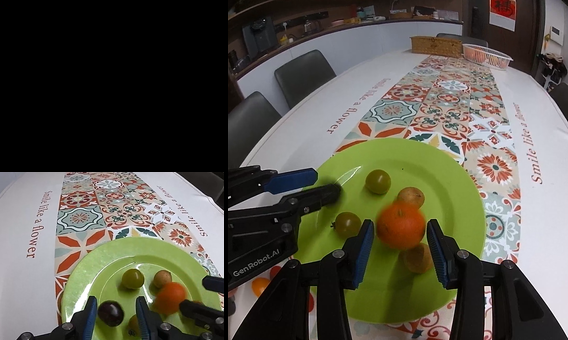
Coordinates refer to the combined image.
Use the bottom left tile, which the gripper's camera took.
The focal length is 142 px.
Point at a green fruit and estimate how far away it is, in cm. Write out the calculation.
Position in the image: (133, 279)
Edges: (122, 277), (144, 280)
Apparent span = √((144 − 122)² + (280 − 277)²) = 22 px
True span ≈ 2.9 cm
Distance from the camera = focal length × true span / apparent span = 142 × 2.9 / 22 = 18.7 cm
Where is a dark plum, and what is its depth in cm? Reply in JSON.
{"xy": [110, 313], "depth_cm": 14.6}
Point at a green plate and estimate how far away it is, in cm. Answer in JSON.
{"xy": [95, 269], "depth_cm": 18.9}
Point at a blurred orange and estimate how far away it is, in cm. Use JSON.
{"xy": [171, 297], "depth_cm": 14.8}
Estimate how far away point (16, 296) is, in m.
0.169
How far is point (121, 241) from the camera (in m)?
0.219
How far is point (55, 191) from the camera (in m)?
0.364
